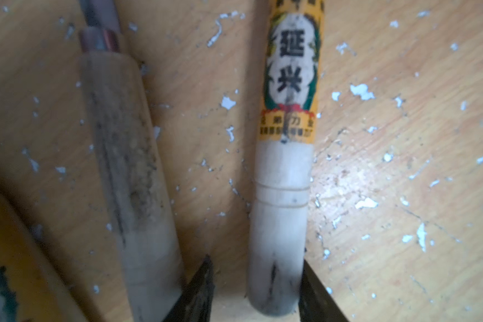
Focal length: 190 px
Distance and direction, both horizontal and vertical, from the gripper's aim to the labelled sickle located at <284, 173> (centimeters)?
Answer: Right 1.3 cm / up 5.2 cm
